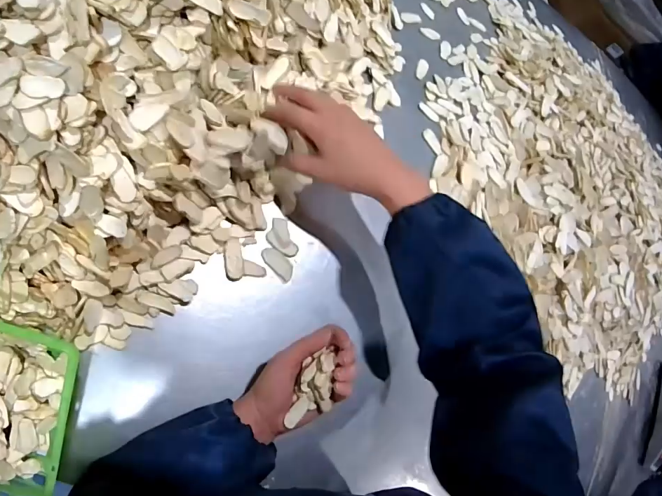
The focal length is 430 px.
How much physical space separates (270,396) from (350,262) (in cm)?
17.7

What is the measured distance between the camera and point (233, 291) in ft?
1.435

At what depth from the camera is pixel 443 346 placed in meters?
0.370

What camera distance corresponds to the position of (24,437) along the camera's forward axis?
0.310 metres

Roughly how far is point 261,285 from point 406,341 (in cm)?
18.5

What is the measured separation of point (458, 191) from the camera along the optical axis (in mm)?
551

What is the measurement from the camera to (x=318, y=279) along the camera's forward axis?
0.470m

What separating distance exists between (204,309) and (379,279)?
201mm

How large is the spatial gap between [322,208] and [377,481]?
1.079 ft

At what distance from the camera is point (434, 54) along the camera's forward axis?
0.622 metres

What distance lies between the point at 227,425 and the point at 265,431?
0.042m

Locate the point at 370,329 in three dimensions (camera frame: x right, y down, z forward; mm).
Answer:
(47, 91, 483)

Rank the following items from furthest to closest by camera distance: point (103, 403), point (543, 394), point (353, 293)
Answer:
point (353, 293) → point (103, 403) → point (543, 394)

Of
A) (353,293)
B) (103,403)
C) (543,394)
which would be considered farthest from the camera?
(353,293)

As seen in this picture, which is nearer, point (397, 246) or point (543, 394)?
point (543, 394)

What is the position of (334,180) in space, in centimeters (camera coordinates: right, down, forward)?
(0.5, -6.5, 41.4)

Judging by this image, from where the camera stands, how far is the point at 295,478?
0.427 m

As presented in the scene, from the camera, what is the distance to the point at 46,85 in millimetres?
236

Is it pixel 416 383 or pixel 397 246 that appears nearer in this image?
pixel 397 246

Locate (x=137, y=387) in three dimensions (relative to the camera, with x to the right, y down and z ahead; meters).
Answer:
(-0.192, 0.141, 0.389)

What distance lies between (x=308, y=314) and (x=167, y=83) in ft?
0.902

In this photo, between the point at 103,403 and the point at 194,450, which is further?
the point at 103,403

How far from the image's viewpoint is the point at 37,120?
0.797 ft
